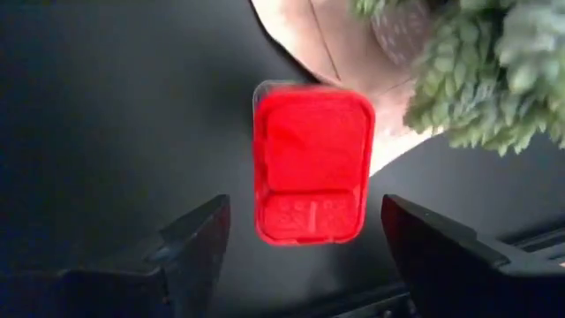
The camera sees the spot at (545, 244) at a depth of 0.235 m.
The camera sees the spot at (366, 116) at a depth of 0.107 m.
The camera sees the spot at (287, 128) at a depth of 0.106 m.
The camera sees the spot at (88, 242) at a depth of 0.209 m.
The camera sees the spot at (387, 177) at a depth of 0.212 m.
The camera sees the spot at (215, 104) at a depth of 0.186 m.
